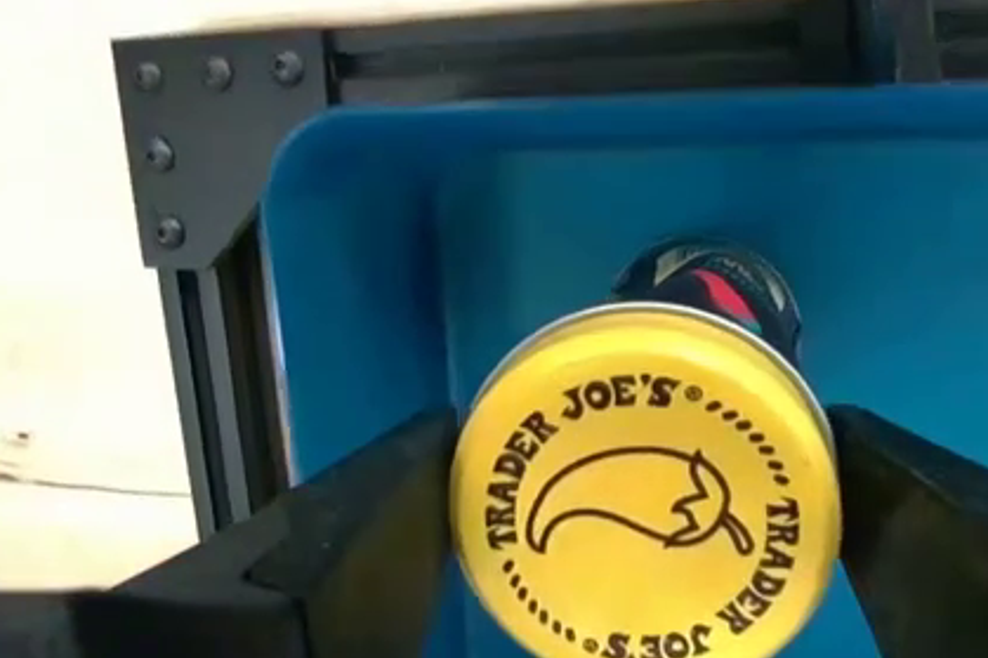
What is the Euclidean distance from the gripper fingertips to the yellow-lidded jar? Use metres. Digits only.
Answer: 0.021
